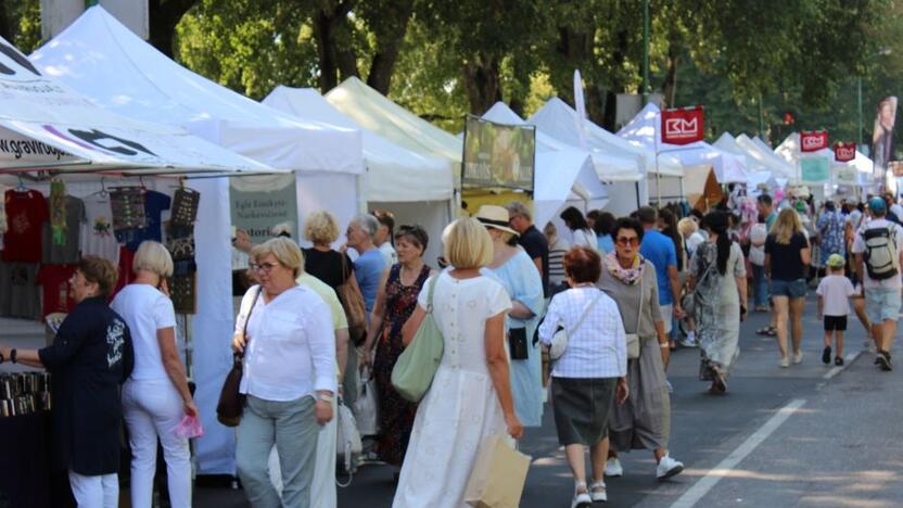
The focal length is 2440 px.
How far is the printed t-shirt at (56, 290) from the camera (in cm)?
1586.3
